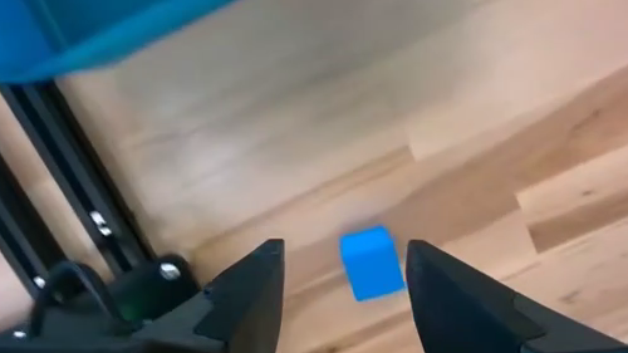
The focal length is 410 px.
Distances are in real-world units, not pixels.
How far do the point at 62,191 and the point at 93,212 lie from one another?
22mm

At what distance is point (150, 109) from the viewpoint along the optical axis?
24.5cm

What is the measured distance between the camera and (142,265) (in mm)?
240

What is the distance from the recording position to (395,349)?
0.894 feet

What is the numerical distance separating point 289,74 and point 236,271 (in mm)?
175

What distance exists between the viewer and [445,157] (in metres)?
0.247

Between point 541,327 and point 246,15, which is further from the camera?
point 246,15

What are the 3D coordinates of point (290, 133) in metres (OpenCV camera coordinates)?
(-0.014, -0.025, 0.246)

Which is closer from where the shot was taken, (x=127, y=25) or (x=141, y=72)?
(x=127, y=25)

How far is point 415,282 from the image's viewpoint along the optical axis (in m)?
0.097

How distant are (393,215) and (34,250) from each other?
22.1cm

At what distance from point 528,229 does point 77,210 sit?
0.911 ft

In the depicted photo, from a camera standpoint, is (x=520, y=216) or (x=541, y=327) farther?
(x=520, y=216)

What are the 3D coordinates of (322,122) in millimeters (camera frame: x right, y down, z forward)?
(5, -32, 244)

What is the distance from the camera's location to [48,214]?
253mm

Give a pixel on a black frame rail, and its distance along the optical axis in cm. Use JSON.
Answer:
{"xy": [63, 175], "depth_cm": 23.7}

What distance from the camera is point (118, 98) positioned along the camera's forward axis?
0.801 feet

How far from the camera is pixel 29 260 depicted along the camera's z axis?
248 millimetres
